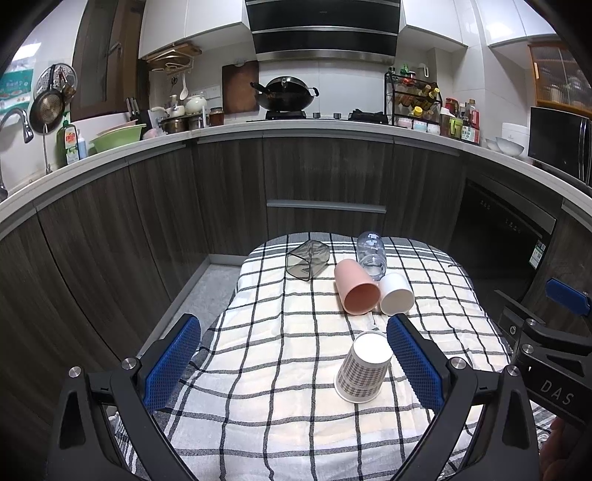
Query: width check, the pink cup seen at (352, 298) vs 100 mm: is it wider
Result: No
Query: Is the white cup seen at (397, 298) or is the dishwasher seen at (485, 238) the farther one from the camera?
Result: The dishwasher
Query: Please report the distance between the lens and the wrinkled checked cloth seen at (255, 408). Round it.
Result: 25 cm
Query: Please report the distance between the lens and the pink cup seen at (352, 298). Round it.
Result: 42 cm
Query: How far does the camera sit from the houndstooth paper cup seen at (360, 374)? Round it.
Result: 24 cm
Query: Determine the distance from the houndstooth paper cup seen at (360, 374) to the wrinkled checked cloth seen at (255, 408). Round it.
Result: 15 cm
